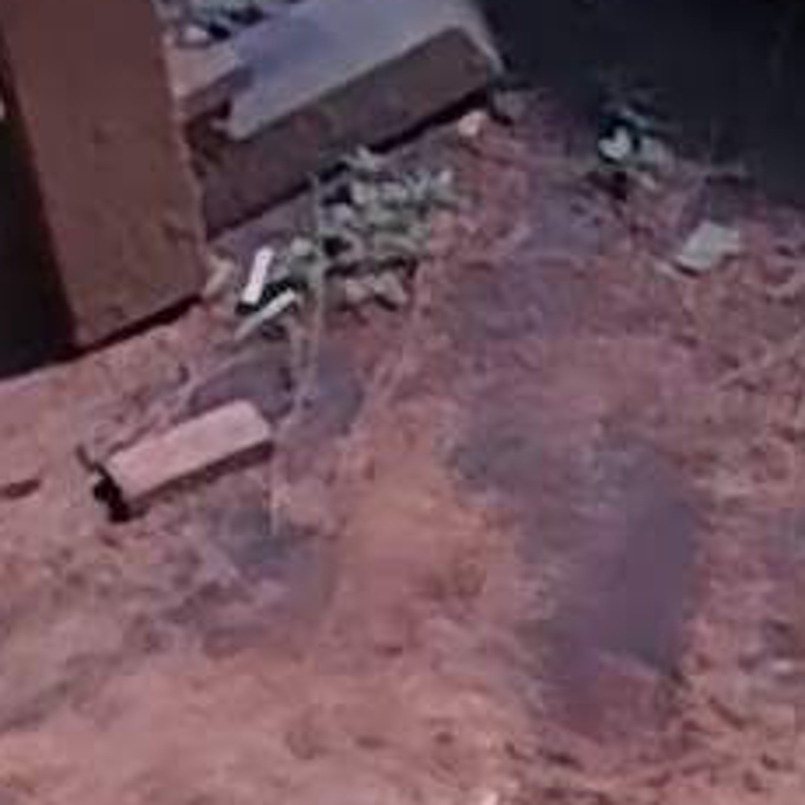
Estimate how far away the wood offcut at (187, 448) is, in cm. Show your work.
Edge pixels: (110, 484), (267, 422)
Physical size ≈ 6.5 cm
Size in pixels = √((267 - 110)² + (484 - 422)²) = 169 px
Focal length ≈ 2210 px
Depth = focal length × physical size / size in pixels = 2210 × 6.5 / 169 = 85.0 cm
